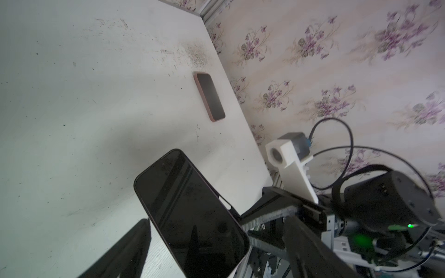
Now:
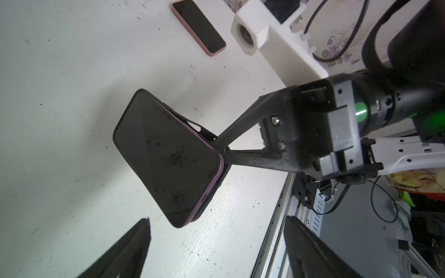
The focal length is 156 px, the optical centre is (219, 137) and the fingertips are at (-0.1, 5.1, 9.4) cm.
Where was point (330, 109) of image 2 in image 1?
[322, 229]
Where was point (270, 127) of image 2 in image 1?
[278, 222]
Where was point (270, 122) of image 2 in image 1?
[281, 219]
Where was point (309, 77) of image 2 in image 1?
[306, 195]
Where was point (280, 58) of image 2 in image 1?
[292, 176]
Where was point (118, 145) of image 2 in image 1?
[137, 190]
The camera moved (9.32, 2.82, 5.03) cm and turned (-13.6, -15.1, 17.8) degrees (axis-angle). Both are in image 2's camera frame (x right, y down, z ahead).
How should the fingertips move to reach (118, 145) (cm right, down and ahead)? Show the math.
Match in image 1: (137, 190)
Lens distortion: small
Corrected for the turn = (137, 190) rotated by (13.6, 15.1, -17.8) degrees = (198, 162)
Shift in x = 198 − 118 = 80 px
Pixels from centre = 198 − 219 = -21 px
Depth = (focal length × move right − pixels from centre × move ahead) ÷ shift = (156 × 9.32 − (-21) × 5.03) ÷ 80 = (1453.92 − (-105.63)) ÷ 80 = 1559.55 ÷ 80 = 19.5 cm
Right of the camera = (x − centre x) × depth ÷ focal length = (118 − 219) × 19.5 ÷ 156 = -12.6 cm
Down from the camera = (y − centre y) × depth ÷ focal length = (145 − 137) × 19.5 ÷ 156 = 1.0 cm
From the fingertips = (right, down, depth) − fingertips = (-12.6, 1.0, 19.5) − (-0.1, 5.1, 9.4) = (-12.5, -4.1, 10.1) cm
Would closing now pinch that exact spot? no
